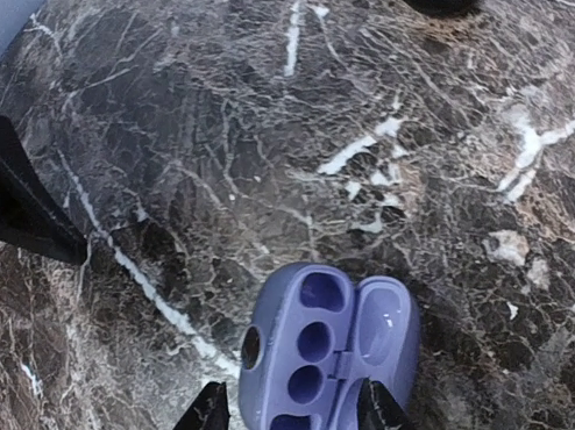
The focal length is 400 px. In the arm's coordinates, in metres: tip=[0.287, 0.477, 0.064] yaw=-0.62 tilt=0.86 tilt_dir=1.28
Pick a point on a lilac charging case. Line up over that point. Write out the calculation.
Lilac charging case: at (324, 334)
Where the gripper would land: (321, 389)
Offset right in the picture ≈ 0.001 m
Offset up in the picture ≈ 0.018 m
Picture right, in the arm's axes = (cos(yaw), sin(yaw)) = (cos(-0.62), sin(-0.62)) = (0.814, -0.581)
Picture up, in the arm's axes = (-sin(yaw), cos(yaw)) = (0.581, 0.814)
Move = offset right × picture right + offset up × picture up = 0.001 × (0.814, -0.581) + 0.018 × (0.581, 0.814) = (0.011, 0.014) m
Goal = tip + move = (0.287, 0.477) + (0.011, 0.014) = (0.298, 0.491) m
Distance to move = √(0.011² + 0.014²) = 0.018 m
Lined up before moving (within 0.02 m)? 0.018 < 0.02, so yes
